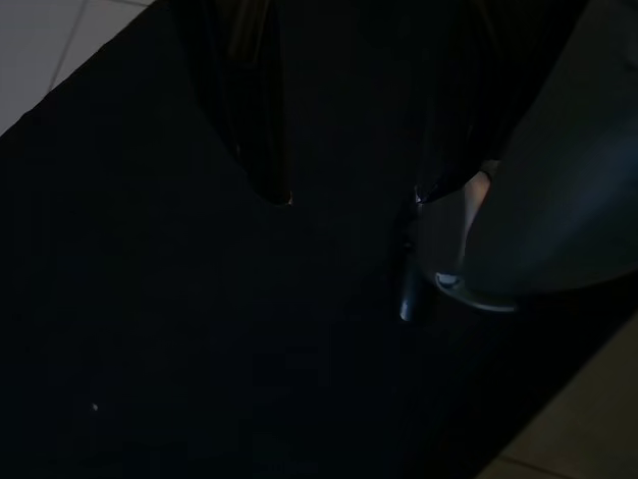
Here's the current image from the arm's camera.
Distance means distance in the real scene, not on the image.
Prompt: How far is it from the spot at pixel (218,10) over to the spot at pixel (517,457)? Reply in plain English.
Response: My estimate is 25.7 in.

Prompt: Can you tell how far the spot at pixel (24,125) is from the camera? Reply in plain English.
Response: The depth is 26.5 in.

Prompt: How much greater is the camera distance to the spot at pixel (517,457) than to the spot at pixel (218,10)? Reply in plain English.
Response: 18.9 in farther.

